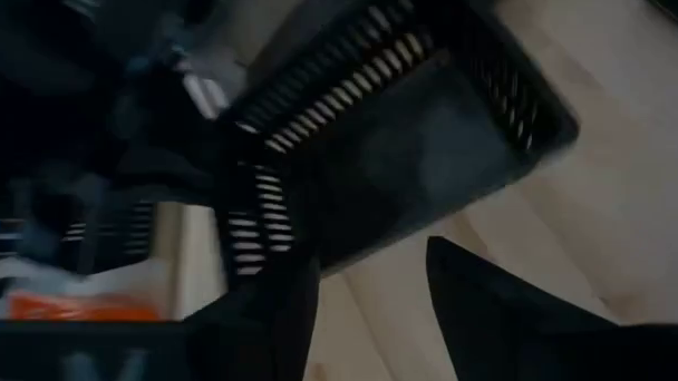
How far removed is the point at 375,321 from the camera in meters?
0.35

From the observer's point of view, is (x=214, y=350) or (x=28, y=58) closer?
(x=214, y=350)

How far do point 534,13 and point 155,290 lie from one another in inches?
15.70

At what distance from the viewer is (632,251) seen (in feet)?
0.81

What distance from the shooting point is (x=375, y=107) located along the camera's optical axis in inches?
13.25

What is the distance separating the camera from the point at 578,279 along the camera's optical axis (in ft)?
0.86

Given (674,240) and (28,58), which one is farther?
(674,240)

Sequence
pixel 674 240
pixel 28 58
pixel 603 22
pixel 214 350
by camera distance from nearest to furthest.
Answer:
pixel 214 350
pixel 28 58
pixel 674 240
pixel 603 22

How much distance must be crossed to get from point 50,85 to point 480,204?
0.30 metres

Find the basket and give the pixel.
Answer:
(412, 135)

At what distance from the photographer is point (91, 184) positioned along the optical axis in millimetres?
181

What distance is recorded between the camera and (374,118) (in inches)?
13.23

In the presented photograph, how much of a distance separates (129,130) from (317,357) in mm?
302

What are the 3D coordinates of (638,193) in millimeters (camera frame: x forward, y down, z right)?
(250, 2, 214)

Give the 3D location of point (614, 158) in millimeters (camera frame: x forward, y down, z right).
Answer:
(260, -24, 205)

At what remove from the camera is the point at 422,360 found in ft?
1.05

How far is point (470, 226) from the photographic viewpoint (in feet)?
1.03

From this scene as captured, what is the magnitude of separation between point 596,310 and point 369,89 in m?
0.25
